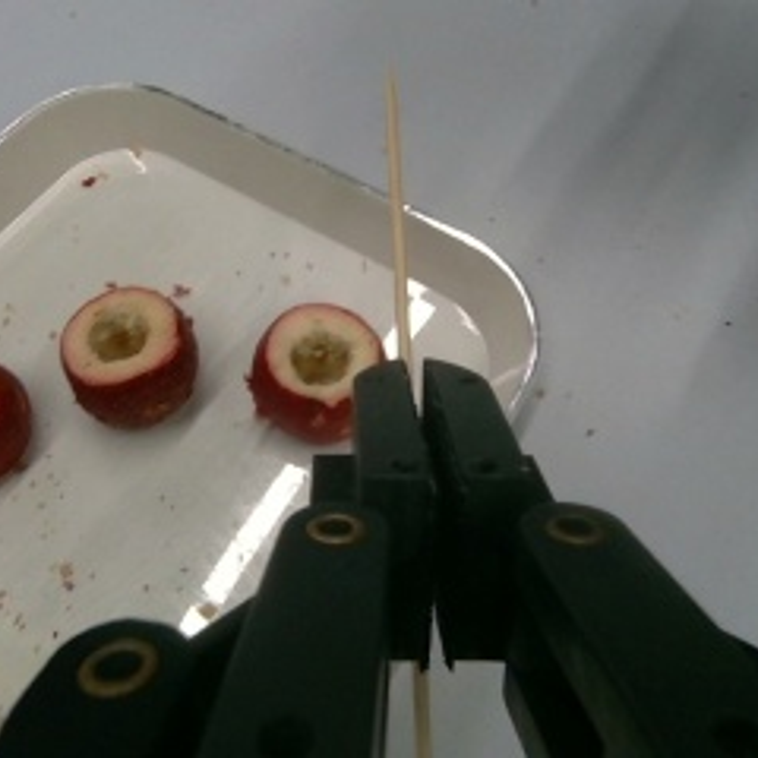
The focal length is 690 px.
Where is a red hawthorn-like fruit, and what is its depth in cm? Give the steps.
Location: (317, 345)
Edge pixels: (284, 431), (339, 307)
Size in the image = √((339 − 284)² + (431 − 307)²) = 136 px
Actual size ≈ 3.0 cm
Depth = focal length × actual size ÷ size in the image = 690 × 3.0 ÷ 136 = 15.2 cm
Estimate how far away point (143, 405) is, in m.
0.148
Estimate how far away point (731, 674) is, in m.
0.050
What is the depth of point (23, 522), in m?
0.150
